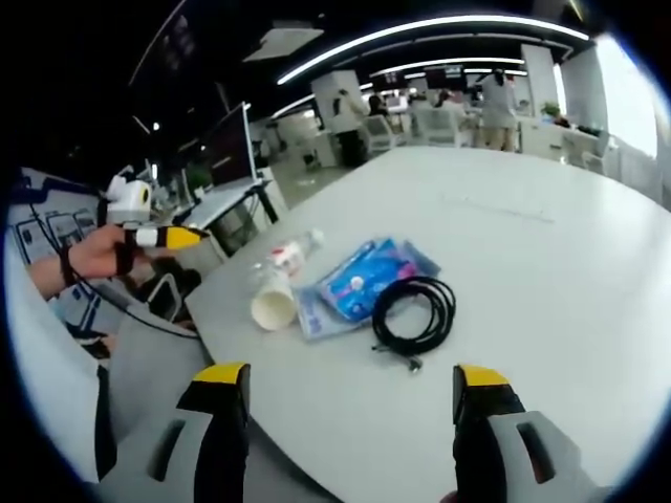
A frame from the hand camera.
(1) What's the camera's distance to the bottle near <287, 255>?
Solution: ~0.398 m.
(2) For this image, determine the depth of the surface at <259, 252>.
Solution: ~0.542 m.
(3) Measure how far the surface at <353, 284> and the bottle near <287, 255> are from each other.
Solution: ~0.151 m.
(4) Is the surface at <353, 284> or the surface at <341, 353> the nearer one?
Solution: The surface at <341, 353>.
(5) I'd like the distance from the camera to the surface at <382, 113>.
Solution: ~2.505 m.
